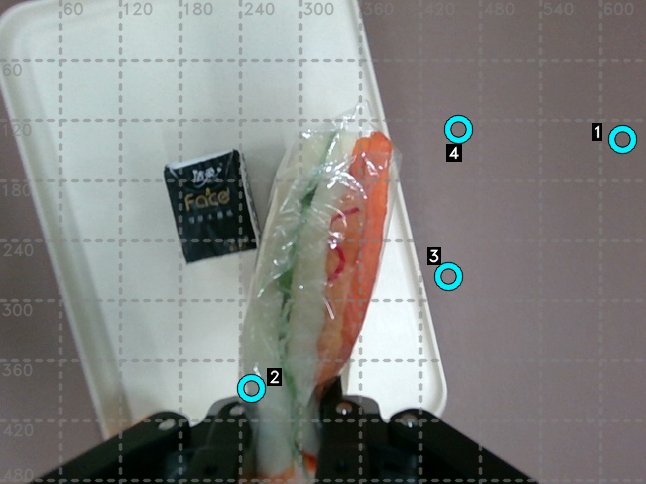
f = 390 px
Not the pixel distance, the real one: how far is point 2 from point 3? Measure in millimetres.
213 millimetres.
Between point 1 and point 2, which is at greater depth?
Point 1.
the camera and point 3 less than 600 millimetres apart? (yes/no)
Yes.
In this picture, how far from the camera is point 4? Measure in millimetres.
294 millimetres.
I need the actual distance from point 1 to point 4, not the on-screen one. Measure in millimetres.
128 millimetres.
